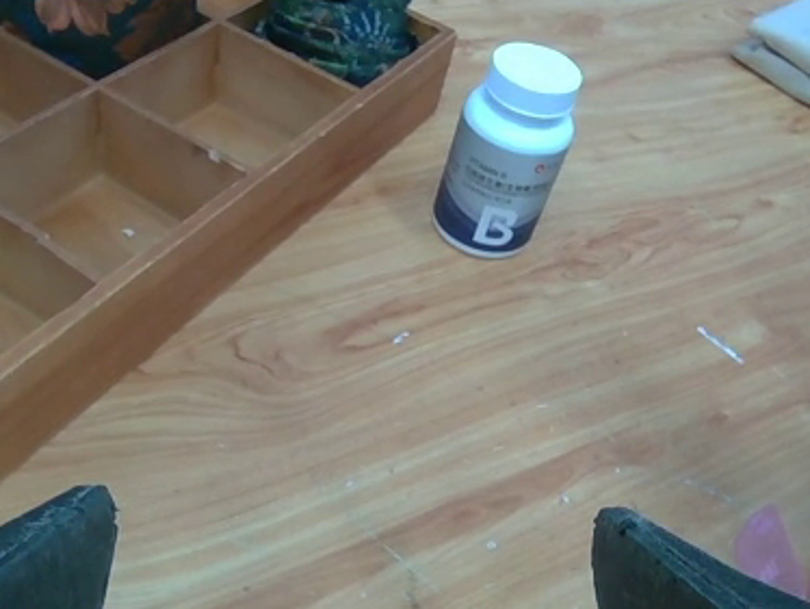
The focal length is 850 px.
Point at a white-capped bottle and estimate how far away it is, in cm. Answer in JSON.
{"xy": [512, 139], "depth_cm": 35.8}
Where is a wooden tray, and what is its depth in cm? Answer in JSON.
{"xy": [79, 211], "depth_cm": 37.4}
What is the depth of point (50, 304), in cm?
31.9
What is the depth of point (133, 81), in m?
0.374
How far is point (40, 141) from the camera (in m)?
0.345
